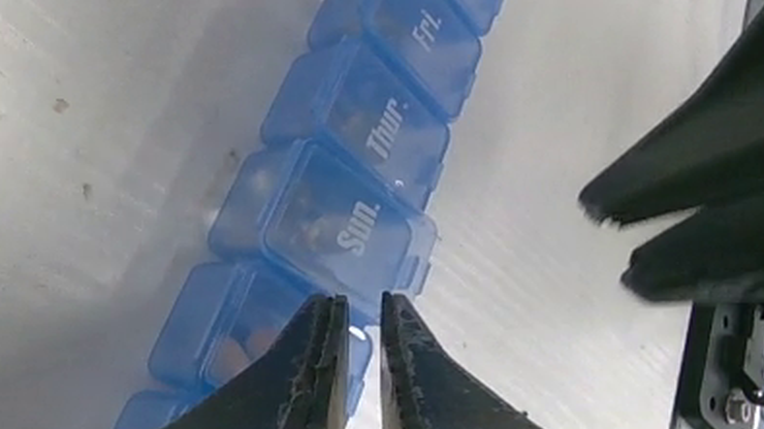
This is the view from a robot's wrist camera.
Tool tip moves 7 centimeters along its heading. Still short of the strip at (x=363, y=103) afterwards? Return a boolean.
False

